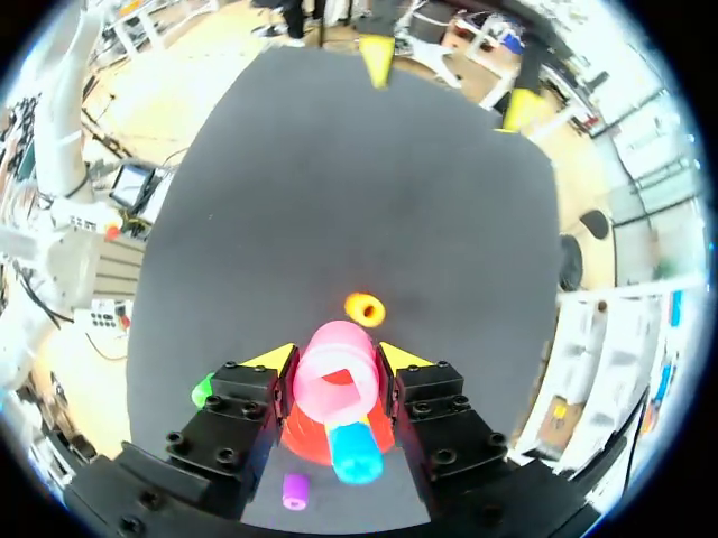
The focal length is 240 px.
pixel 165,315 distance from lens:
23.8 cm
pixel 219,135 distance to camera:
27.4 cm
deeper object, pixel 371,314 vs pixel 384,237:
pixel 384,237
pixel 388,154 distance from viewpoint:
29.2 cm
